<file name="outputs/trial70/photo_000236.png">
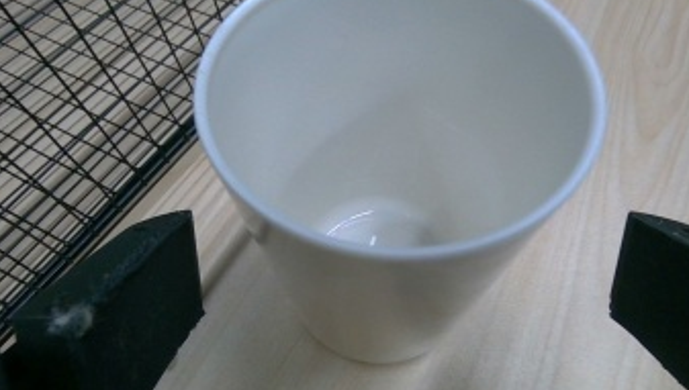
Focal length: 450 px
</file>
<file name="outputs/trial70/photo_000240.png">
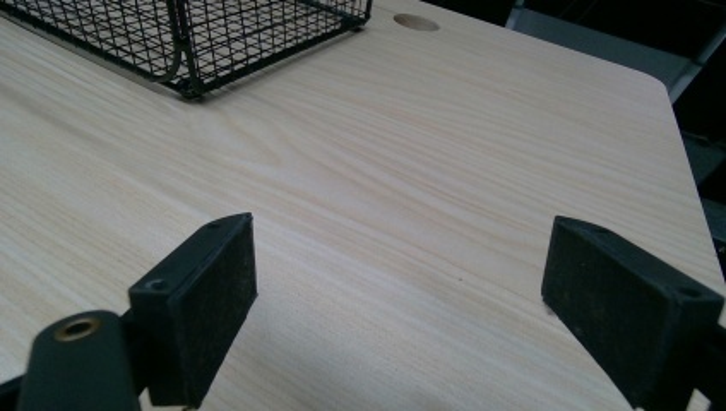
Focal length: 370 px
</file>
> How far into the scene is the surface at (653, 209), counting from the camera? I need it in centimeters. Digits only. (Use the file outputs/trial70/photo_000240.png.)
21.0
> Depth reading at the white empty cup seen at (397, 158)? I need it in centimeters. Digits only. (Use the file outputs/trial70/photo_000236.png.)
14.7
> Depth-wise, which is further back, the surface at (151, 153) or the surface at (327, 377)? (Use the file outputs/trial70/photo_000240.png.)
surface at (151, 153)
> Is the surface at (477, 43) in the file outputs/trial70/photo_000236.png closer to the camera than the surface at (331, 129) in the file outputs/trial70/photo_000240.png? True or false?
True
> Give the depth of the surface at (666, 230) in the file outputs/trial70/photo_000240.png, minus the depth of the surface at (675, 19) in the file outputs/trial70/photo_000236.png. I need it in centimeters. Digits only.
-3.8
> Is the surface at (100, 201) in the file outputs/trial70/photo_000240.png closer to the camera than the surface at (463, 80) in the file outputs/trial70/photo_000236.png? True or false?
False
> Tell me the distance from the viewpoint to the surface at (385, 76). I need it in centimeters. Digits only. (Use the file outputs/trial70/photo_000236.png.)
12.0
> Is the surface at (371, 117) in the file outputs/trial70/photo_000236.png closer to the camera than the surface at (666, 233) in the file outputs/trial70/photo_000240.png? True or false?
True
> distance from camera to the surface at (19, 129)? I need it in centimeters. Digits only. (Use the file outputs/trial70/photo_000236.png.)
20.3
